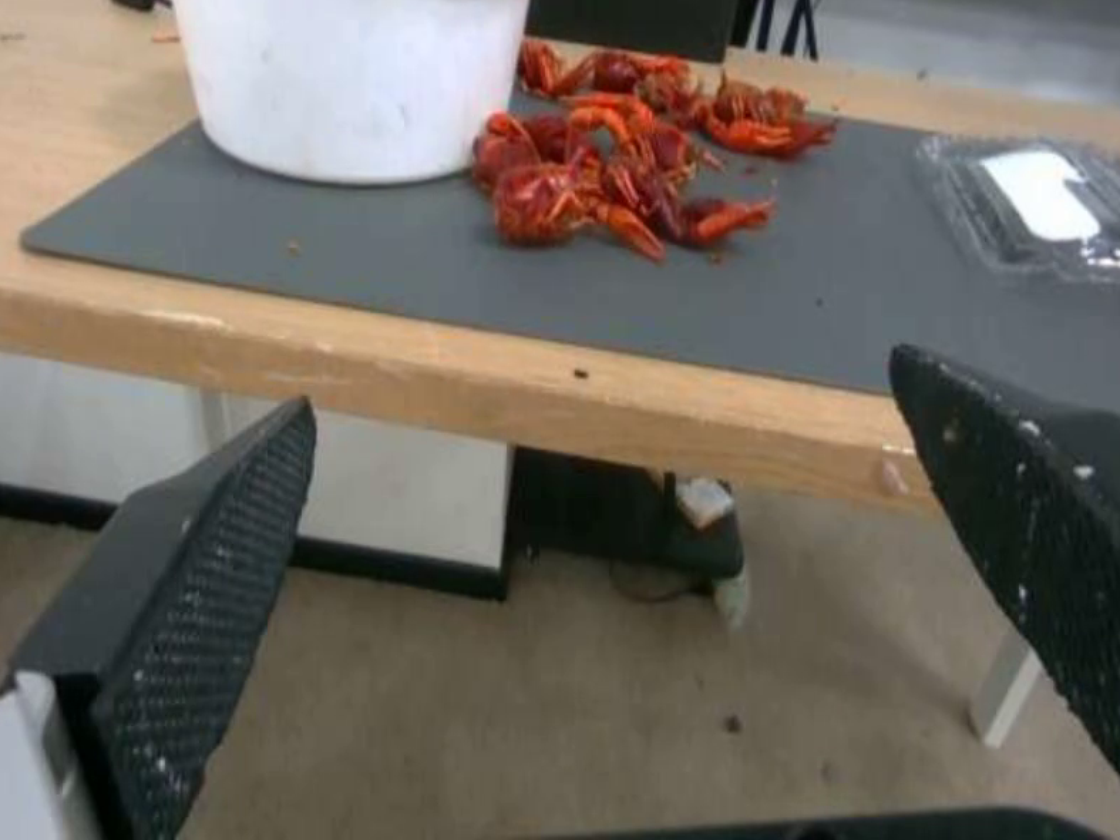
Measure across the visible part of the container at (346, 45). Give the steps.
Physical size ≈ 17.8 cm
Endpoints: (177, 24), (513, 66)
Size in pixels = √((513 - 177)² + (66 - 24)²) = 339 px
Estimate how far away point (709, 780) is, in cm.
101.6
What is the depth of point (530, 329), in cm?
28.5
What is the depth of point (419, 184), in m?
0.383
